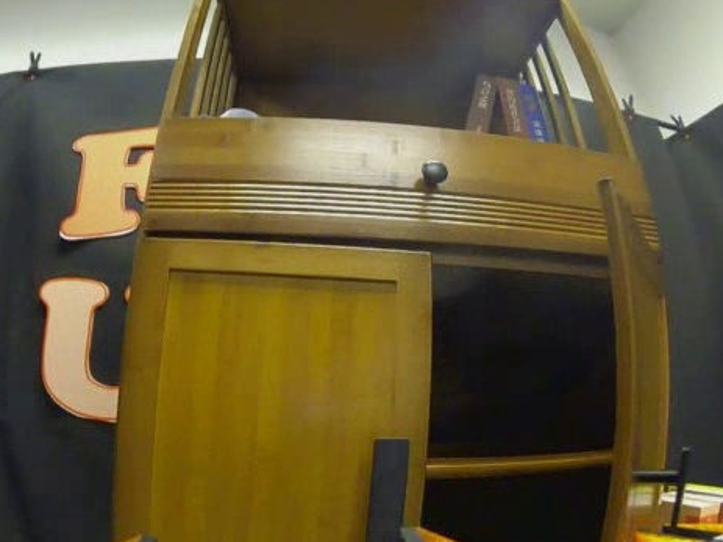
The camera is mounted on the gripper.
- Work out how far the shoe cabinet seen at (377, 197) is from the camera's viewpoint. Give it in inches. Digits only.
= 19.4
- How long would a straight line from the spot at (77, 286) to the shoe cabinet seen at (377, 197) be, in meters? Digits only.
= 0.737
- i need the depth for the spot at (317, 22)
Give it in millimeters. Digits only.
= 819
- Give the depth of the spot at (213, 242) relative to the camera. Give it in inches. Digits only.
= 17.9
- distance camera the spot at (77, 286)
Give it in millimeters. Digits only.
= 909
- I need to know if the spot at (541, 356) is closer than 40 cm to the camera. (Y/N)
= N.
